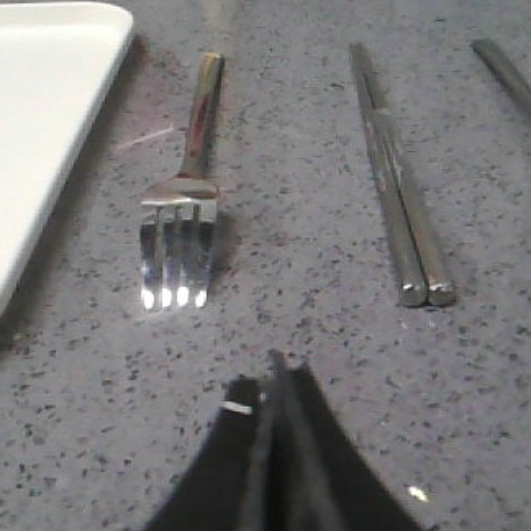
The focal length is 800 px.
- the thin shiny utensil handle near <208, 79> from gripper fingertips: 25 cm
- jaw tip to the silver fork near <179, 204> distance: 12 cm
